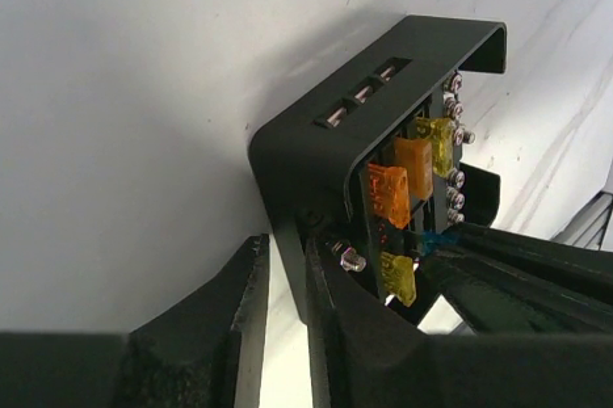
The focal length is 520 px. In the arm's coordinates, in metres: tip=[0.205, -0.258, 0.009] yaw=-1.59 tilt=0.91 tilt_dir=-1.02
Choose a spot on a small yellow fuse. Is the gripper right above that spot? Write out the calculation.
Small yellow fuse: at (398, 268)
Where the gripper would land: (255, 236)
Error right in the image ~ 0.033 m
Error up in the image ~ -0.013 m
Image right, in the arm's axes = (cos(yaw), sin(yaw)) = (cos(-1.59), sin(-1.59)) = (-0.019, -1.000)
Image up, in the arm's axes = (-sin(yaw), cos(yaw)) = (1.000, -0.019)
Move = error right * image right + error up * image up = 0.033 * (-0.019, -1.000) + (-0.013) * (1.000, -0.019) = (-0.014, -0.033) m
New position = tip + move = (0.205, -0.258) + (-0.014, -0.033) = (0.191, -0.291) m
Distance to move = sqrt((-0.014)**2 + (-0.033)**2) = 0.036 m
Lined up (within 0.02 m)? 0.036 >= 0.02, so no
